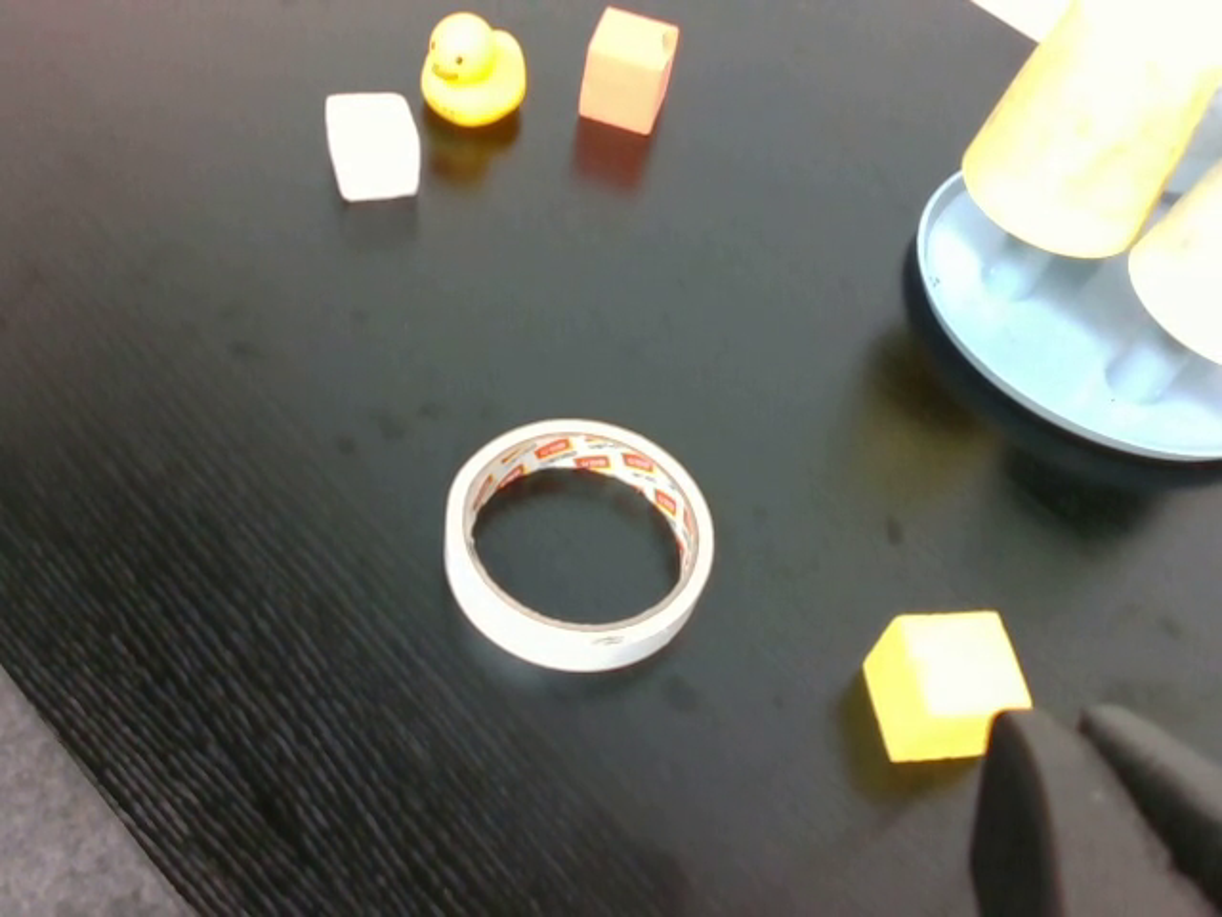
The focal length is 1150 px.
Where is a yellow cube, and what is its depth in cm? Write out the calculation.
Location: (944, 684)
Endpoints: (871, 706), (1019, 662)
Apparent size = √((1019 - 871)² + (706 - 662)²) = 154 px
Real size ≈ 4.7 cm
Depth = focal length · real size / apparent size = 1150 · 4.7 / 154 = 35.1 cm
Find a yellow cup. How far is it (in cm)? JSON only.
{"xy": [1188, 283], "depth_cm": 40.6}
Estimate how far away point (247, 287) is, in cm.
42.8
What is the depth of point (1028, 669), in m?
0.389
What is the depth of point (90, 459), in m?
0.376
